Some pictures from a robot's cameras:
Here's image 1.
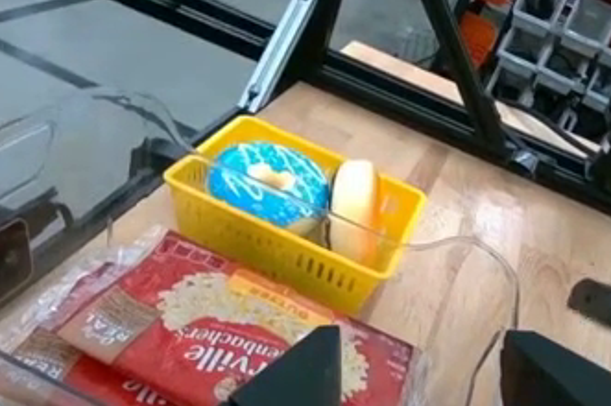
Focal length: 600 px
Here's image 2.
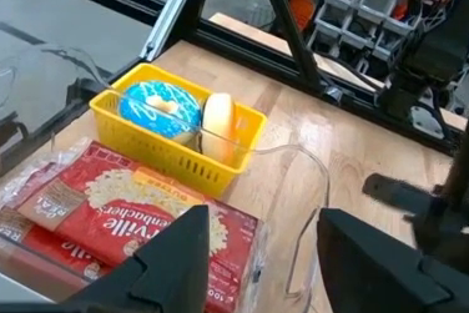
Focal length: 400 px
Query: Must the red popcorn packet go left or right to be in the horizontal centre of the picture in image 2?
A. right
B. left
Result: A. right
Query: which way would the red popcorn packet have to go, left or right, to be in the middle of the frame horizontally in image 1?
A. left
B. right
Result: B. right
